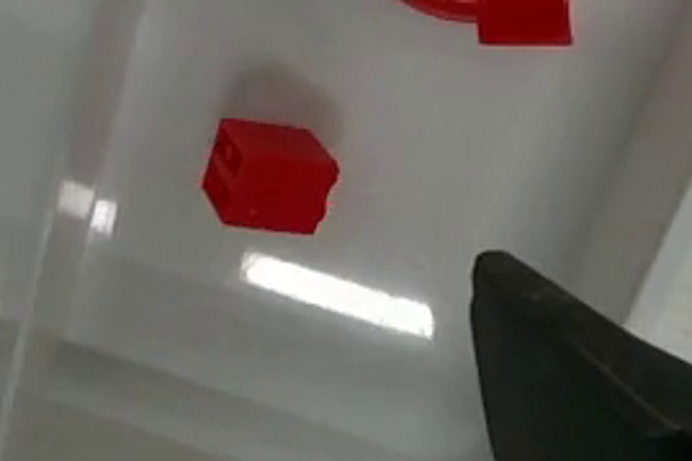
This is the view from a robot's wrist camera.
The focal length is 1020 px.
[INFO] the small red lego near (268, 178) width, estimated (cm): 2.5
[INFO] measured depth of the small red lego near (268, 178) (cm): 19.6
